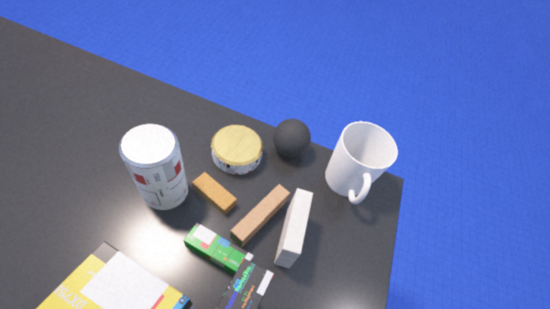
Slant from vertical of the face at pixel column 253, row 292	90°
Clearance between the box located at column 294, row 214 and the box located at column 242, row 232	0.010 m
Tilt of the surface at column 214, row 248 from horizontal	0°
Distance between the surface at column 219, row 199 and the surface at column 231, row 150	0.083 m
